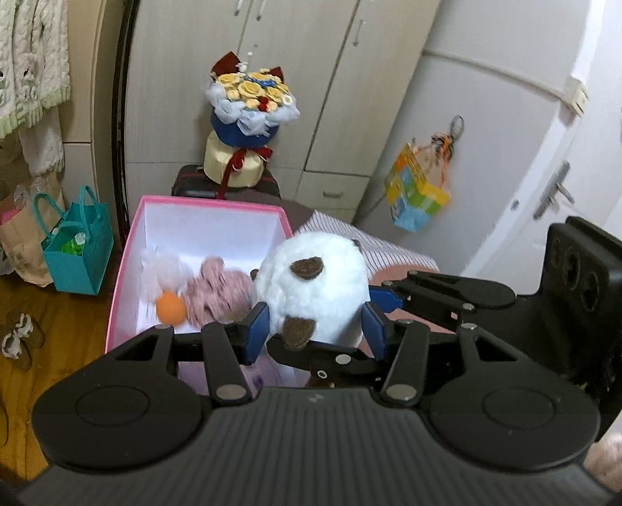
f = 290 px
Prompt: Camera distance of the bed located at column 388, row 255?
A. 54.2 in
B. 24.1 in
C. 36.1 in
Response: B

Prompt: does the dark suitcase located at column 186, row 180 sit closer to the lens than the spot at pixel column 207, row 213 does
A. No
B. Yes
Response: A

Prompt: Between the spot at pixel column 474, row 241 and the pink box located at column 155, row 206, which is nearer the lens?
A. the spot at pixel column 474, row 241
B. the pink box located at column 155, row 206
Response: B

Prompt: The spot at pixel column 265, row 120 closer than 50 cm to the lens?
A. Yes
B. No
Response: B

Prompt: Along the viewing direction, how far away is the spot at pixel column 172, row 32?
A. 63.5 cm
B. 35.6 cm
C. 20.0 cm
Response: A

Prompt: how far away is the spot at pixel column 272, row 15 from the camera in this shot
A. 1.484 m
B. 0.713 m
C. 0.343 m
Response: B

